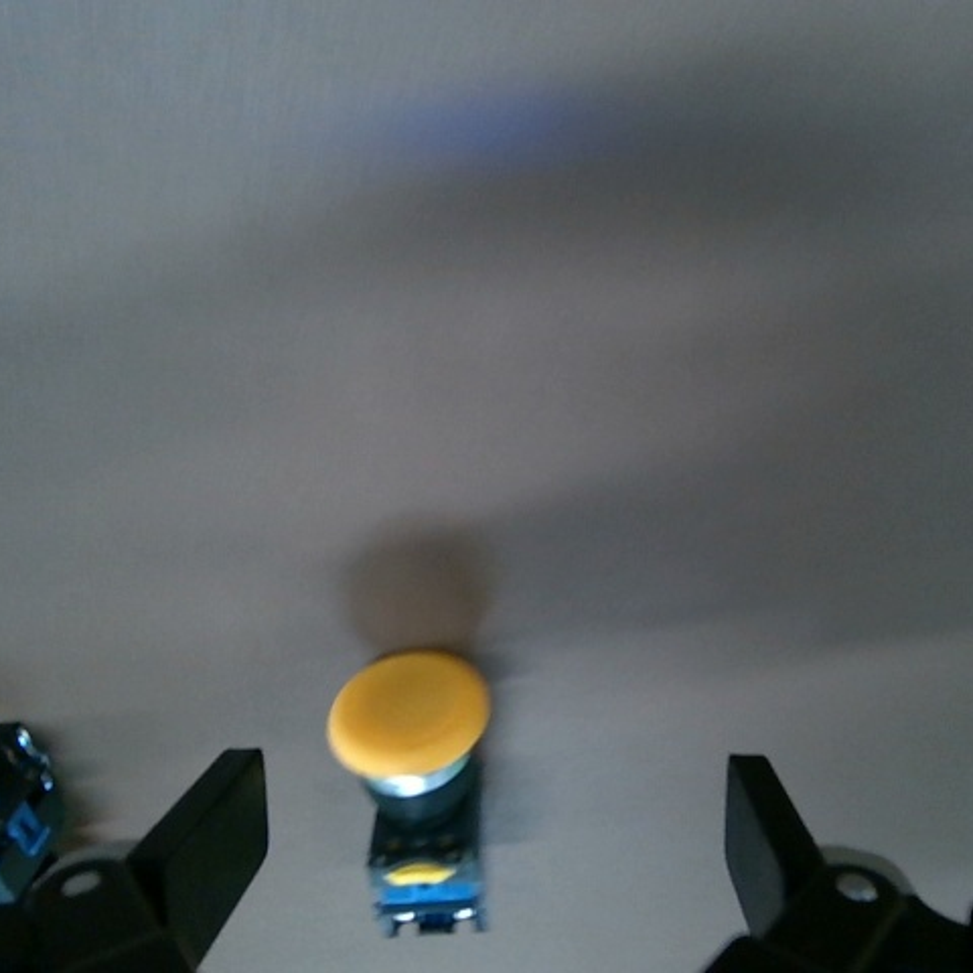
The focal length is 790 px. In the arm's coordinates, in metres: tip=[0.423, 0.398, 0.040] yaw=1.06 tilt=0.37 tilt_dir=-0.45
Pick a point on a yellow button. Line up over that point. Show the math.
Yellow button: at (410, 714)
Where the gripper would land: (508, 642)
Error right in the picture ≈ -0.023 m
Error up in the picture ≈ -0.004 m
Picture right, in the arm's axes = (cos(yaw), sin(yaw)) = (cos(1.06), sin(1.06)) = (0.489, 0.872)
Picture up, in the arm's axes = (-sin(yaw), cos(yaw)) = (-0.872, 0.489)
Move = error right × picture right + error up × picture up = -0.023 × (0.489, 0.872) + (-0.004) × (-0.872, 0.489) = (-0.008, -0.022) m
Target = tip + move = (0.423, 0.398) + (-0.008, -0.022) = (0.415, 0.376) m
Length of the move = √((-0.008)² + (-0.022)²) = 0.023 m
Lined up before the move (within 0.02 m)? 0.023 ≥ 0.02, so no
